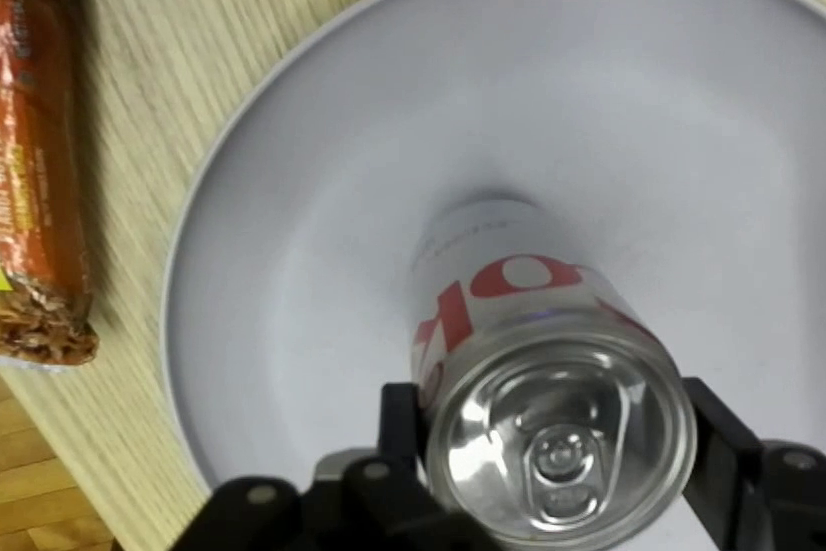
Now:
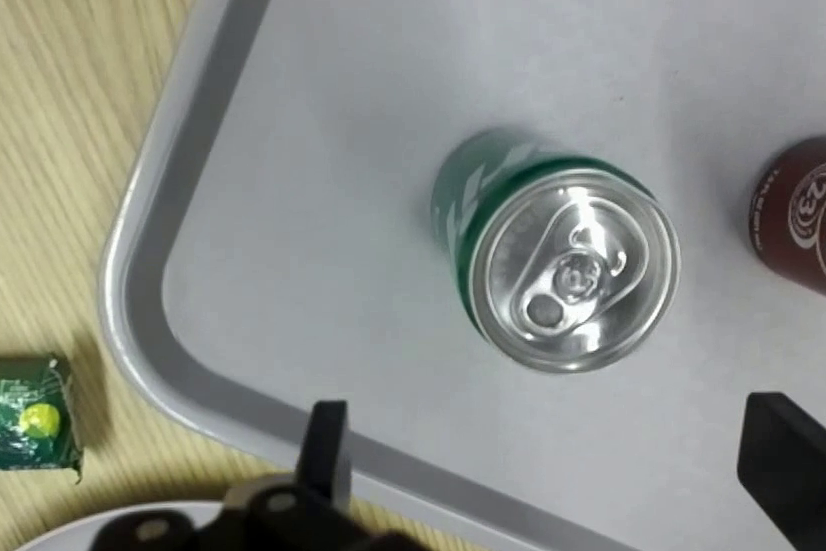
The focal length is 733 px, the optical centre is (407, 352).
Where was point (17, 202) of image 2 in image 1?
out of view
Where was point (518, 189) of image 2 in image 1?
moved
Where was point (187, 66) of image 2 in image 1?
out of view
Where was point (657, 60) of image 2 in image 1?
out of view
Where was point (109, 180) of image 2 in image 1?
out of view
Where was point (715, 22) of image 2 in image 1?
out of view
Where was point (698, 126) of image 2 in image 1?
out of view
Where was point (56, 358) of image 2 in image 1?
out of view
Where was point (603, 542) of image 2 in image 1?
out of view
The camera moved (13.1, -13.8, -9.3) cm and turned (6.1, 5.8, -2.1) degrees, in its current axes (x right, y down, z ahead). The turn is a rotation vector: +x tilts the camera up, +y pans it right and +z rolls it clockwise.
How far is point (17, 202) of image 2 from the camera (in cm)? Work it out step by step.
In image 1: out of view, so can't triangulate
Depth by eye ≈ 27.8 cm
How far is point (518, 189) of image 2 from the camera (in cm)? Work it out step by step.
In image 1: it moved, so can't triangulate
Depth by eye ≈ 18.1 cm
